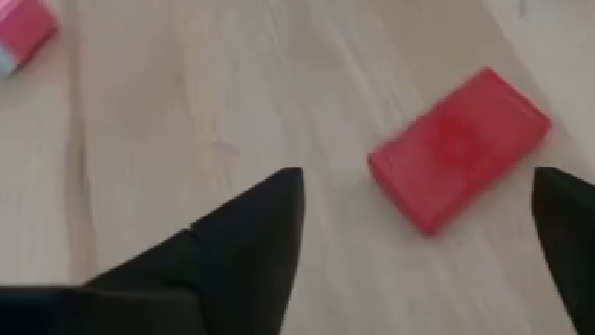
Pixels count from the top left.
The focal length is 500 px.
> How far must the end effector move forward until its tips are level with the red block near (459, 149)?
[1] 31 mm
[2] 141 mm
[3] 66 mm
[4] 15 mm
[3] 66 mm
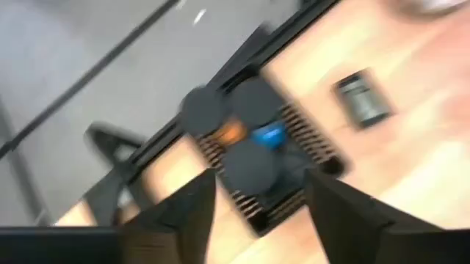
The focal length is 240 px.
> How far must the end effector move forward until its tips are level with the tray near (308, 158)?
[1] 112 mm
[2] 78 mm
[1] 112 mm
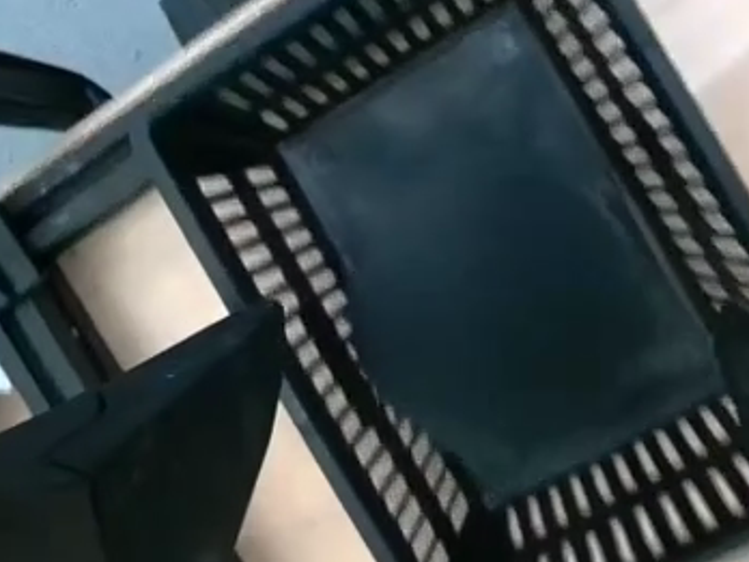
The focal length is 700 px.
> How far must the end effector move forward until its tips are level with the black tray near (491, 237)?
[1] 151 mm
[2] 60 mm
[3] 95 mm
[3] 95 mm
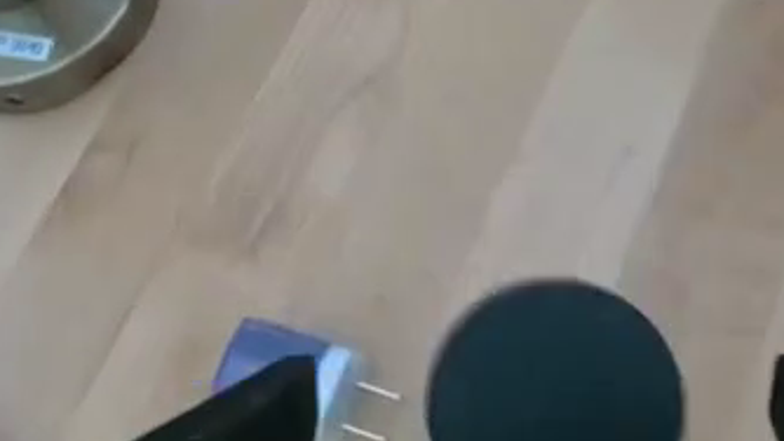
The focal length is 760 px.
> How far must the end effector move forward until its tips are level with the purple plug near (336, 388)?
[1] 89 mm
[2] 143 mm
[1] 89 mm
